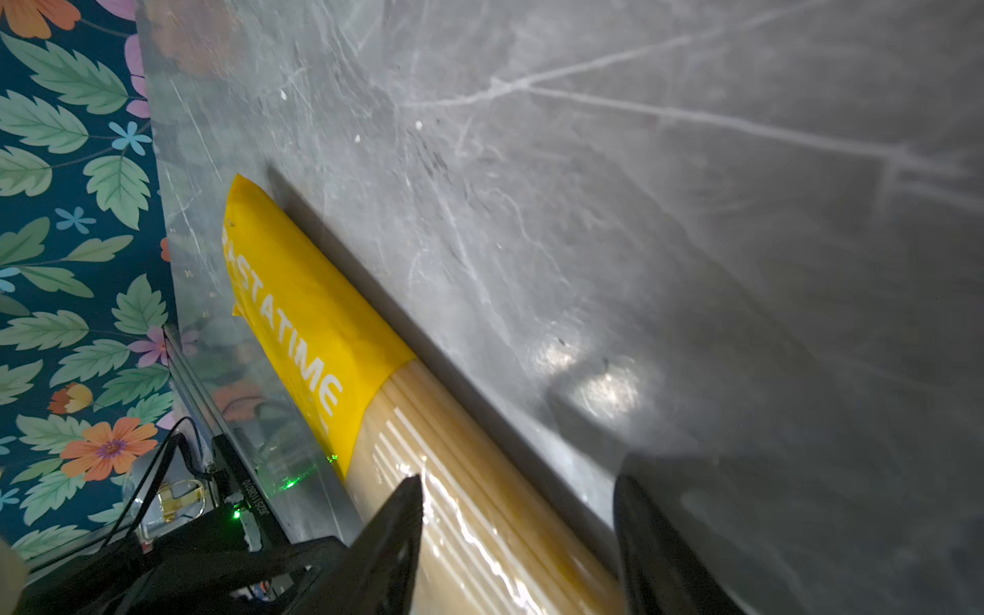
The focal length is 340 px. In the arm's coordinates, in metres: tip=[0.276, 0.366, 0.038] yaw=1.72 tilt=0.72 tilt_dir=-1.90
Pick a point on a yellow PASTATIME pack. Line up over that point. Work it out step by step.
Yellow PASTATIME pack: at (333, 349)
Going straight down, the gripper lands at: (552, 454)
Gap right in the image: about -0.089 m
Gap up in the image: about 0.022 m
Image right, in the arm's axes = (cos(yaw), sin(yaw)) = (cos(1.72), sin(1.72)) = (-0.149, 0.989)
Image up, in the arm's axes = (-sin(yaw), cos(yaw)) = (-0.989, -0.149)
Move = gap right * image right + gap up * image up = -0.089 * (-0.149, 0.989) + 0.022 * (-0.989, -0.149) = (-0.008, -0.091) m
Target = tip + move = (0.276, 0.366) + (-0.008, -0.091) = (0.268, 0.275) m
Distance to move = sqrt((-0.008)^2 + (-0.091)^2) = 0.091 m
Lined up already (within 0.02 m)? 0.091 >= 0.02, so no
